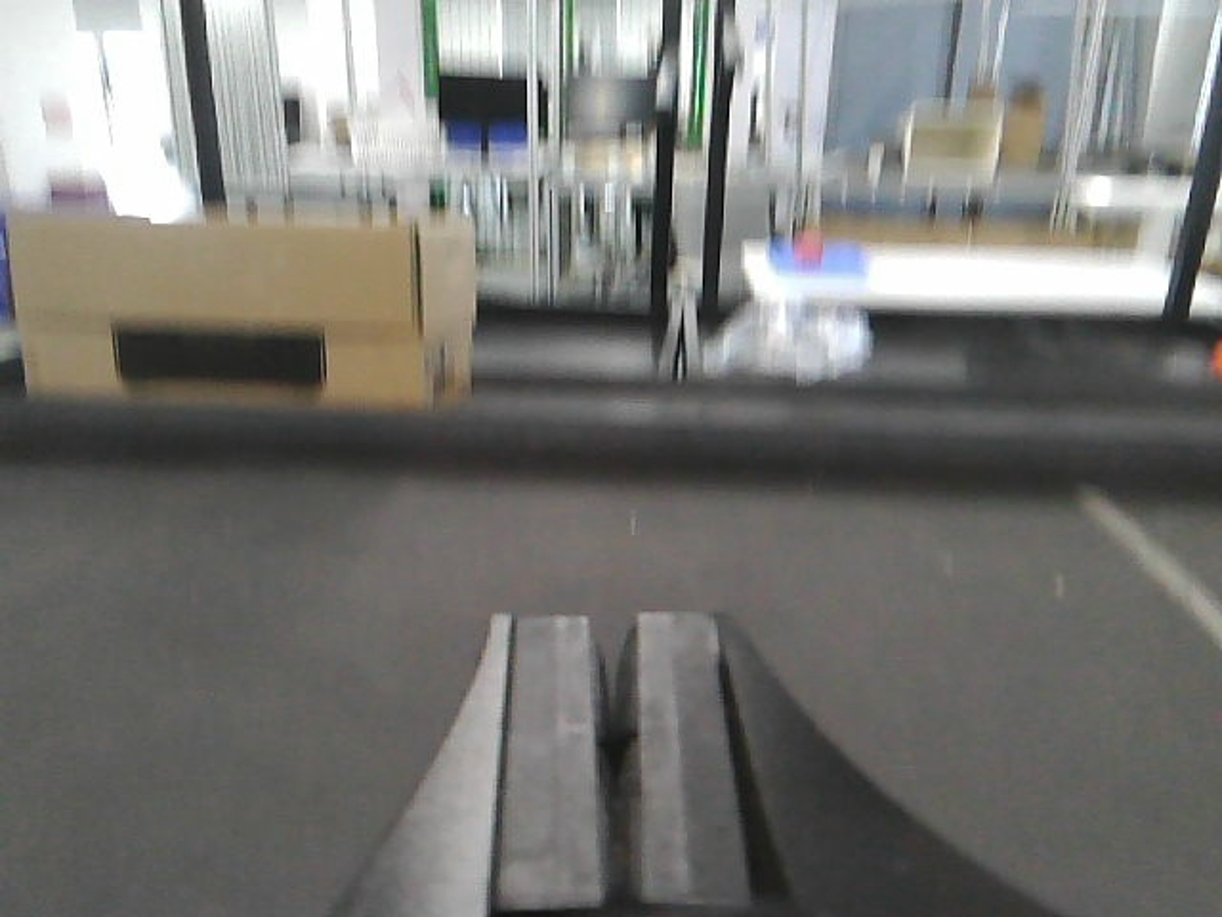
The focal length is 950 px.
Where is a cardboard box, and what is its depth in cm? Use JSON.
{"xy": [367, 306], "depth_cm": 103.2}
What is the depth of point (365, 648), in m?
0.753
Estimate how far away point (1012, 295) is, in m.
2.110
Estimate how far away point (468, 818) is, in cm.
7.9
